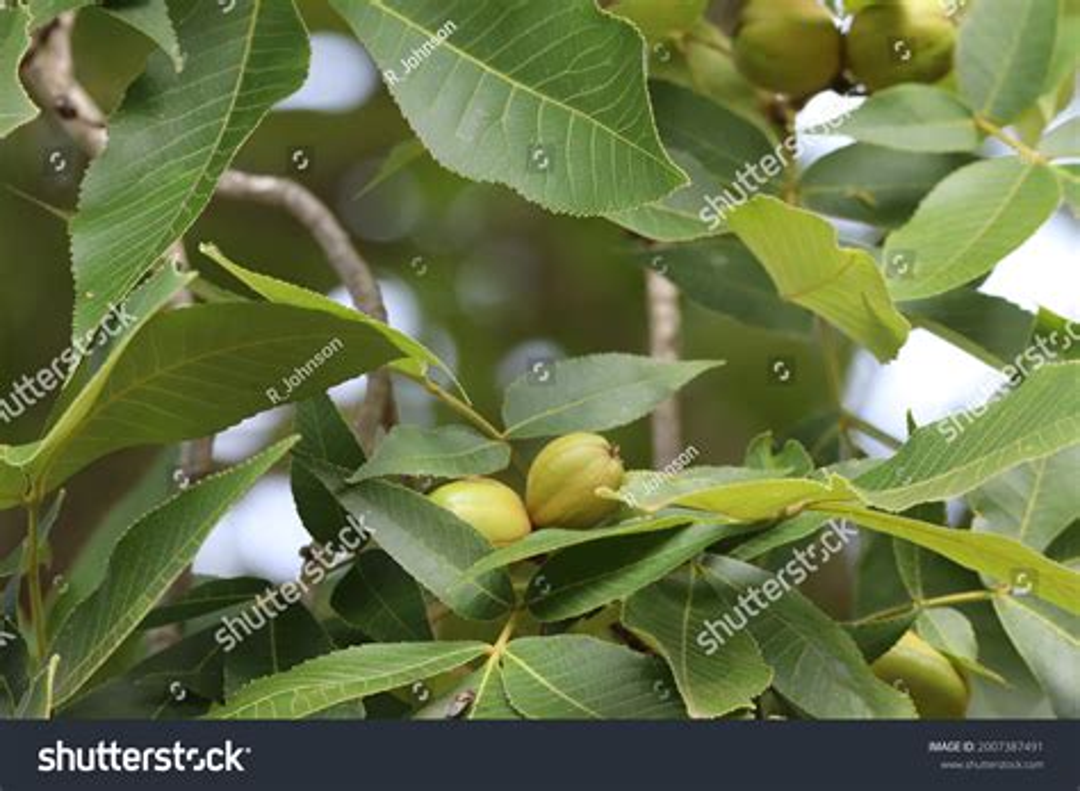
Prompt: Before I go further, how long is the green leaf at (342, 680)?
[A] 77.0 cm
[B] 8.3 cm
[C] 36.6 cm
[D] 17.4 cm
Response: B

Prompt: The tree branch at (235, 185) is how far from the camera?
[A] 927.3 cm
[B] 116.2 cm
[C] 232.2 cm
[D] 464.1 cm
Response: B

